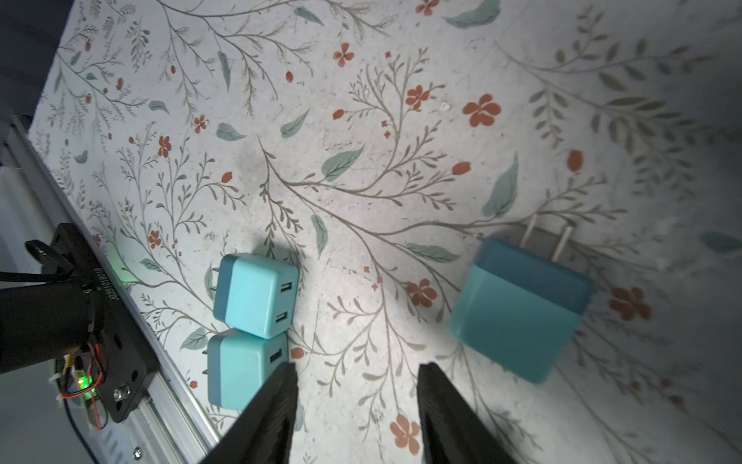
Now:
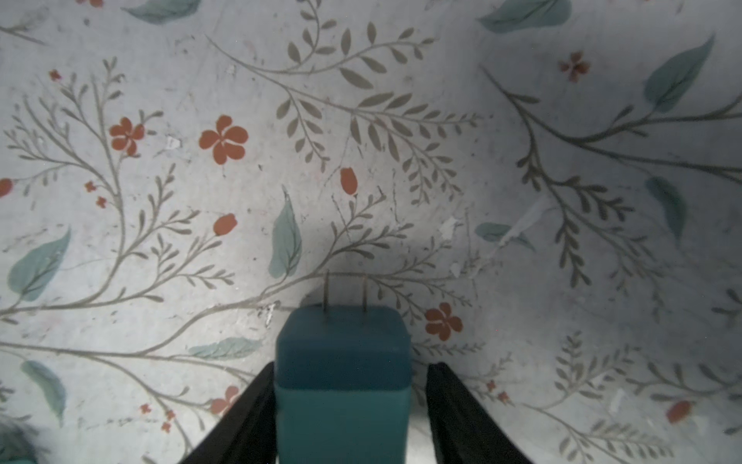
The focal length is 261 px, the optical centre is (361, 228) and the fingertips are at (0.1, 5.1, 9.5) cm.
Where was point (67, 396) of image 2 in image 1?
[327, 243]
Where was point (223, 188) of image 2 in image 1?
[469, 143]
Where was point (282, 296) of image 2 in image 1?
[486, 231]
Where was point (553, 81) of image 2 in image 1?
out of view
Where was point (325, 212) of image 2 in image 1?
[544, 179]
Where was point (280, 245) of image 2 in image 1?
[498, 194]
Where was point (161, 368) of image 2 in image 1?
[385, 248]
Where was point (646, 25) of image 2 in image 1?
out of view
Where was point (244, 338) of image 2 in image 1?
[447, 250]
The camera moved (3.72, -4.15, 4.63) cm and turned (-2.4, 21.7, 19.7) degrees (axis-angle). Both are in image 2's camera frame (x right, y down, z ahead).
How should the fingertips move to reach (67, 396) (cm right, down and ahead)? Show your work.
Match in image 1: (327, 243)
Lens distortion: small
Corrected for the turn = (327, 243) rotated by (2.4, -21.7, -19.7) degrees = (225, 264)
Disparity in x = 225 - 67 = 158 px
Pixels from centre = 225 - 361 = -136 px
Depth = (focal length * move right - pixels from centre * move ahead) / disparity = (261 * 3.72 - (-136) * 4.63) / 158 = (970.92 - (-629.68)) / 158 = 1600.6 / 158 = 10.1 cm
Right of the camera: about -11.4 cm
Down from the camera: about 6.1 cm
From the fingertips = (right, down, depth) - fingertips = (-11.4, 6.1, 10.1) - (0.1, 5.1, 9.5) = (-11.5, 1.0, 0.6) cm
Would the fingertips close on that exact spot? no
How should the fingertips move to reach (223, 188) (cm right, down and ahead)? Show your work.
Match in image 1: (469, 143)
Lens distortion: small
Corrected for the turn = (469, 143) rotated by (2.4, -21.7, -19.7) degrees = (333, 122)
Disparity in x = 333 - 223 = 110 px
Pixels from centre = 333 - 361 = -28 px
Depth = (focal length * move right - pixels from centre * move ahead) / disparity = (261 * 3.72 - (-28) * 4.63) / 110 = (970.92 - (-129.64)) / 110 = 1100.56 / 110 = 10.0 cm
Right of the camera = (x - centre x) * depth / focal length = (223 - 361) * 10.0 / 261 = -5.3 cm
Down from the camera = (y - centre y) * depth / focal length = (188 - 228) * 10.0 / 261 = -1.5 cm
From the fingertips = (right, down, depth) - fingertips = (-5.3, -1.5, 10.0) - (0.1, 5.1, 9.5) = (-5.4, -6.6, 0.5) cm
Would the fingertips close on that exact spot? no
